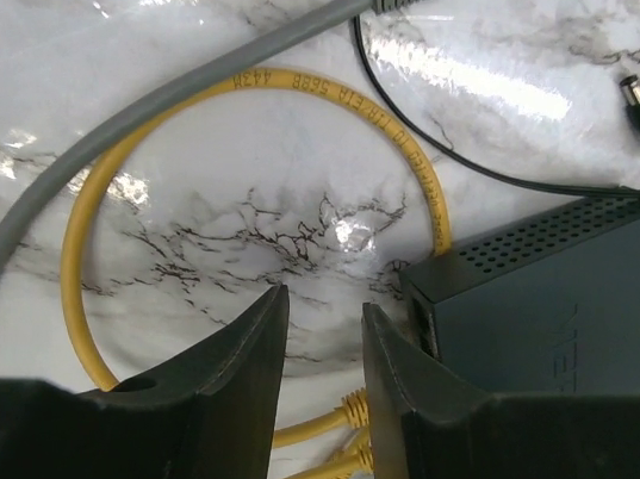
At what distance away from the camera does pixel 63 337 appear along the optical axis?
16.2 cm

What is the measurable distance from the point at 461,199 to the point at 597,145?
0.056 metres

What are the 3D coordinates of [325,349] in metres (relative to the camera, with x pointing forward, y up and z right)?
(0.184, -0.044, 0.002)

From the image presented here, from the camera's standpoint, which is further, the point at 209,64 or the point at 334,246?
the point at 334,246

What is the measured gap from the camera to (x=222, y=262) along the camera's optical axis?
16.2cm

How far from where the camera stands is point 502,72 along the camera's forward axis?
0.154m

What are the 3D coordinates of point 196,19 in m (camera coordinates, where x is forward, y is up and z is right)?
(0.133, 0.061, -0.035)

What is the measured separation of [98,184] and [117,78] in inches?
1.23

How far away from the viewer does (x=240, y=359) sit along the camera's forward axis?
9.3 cm

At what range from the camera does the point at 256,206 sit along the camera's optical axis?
0.157 metres

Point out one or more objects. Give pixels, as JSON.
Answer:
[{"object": "yellow cable", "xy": [81, 237]}]

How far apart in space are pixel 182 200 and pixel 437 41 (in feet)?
0.313

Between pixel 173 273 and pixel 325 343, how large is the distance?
0.064 meters

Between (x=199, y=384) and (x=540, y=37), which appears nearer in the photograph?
(x=199, y=384)

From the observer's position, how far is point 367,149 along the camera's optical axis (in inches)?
6.14

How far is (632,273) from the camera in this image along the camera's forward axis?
0.162 m

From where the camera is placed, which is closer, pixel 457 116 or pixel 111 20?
pixel 111 20

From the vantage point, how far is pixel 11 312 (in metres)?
0.156
